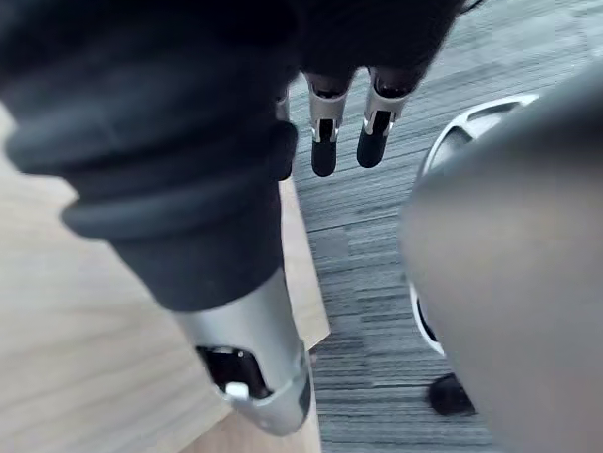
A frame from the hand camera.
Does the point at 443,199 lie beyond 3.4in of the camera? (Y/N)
Y.

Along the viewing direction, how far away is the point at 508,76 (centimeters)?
55cm.

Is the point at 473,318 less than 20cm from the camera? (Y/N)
Y.

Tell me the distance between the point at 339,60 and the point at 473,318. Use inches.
3in.

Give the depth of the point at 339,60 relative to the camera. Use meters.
0.07m.

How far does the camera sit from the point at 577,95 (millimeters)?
83mm.

